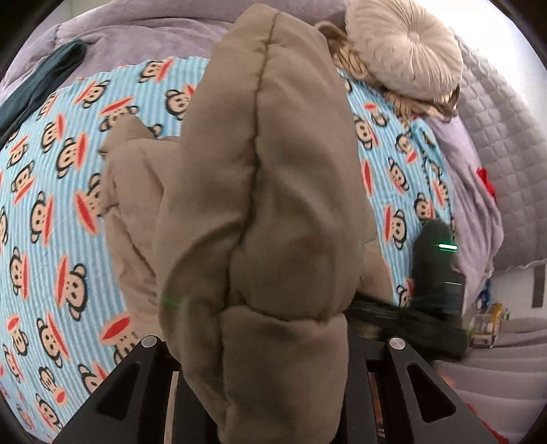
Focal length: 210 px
Which of the spot at pixel 446,206 and the spot at pixel 184,71 is at the greater distance from the camera?

The spot at pixel 446,206

What's the camera's distance to the spot at pixel 425,154 (inches)? Roughly is fine.

17 inches

how much farther is the spot at pixel 417,112 compared to the spot at pixel 138,107
Give it in inches. Roughly is fine.

7 inches

From the camera's point of view, is the spot at pixel 156,105 more than 20 inches away? Yes or no?

No

